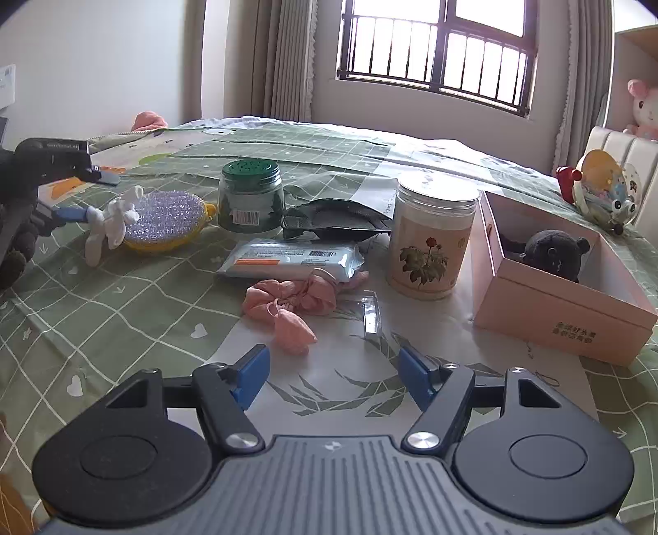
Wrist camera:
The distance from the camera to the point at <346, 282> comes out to 260 mm.
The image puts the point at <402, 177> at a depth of 260 mm.
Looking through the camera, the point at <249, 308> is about 226 mm away.
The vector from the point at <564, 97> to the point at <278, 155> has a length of 2054 mm.
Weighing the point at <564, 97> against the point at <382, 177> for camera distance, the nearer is the point at <382, 177>.
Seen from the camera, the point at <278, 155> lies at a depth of 674 mm.
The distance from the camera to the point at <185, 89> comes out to 1333 mm.
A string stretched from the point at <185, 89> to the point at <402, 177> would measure 1695 mm.
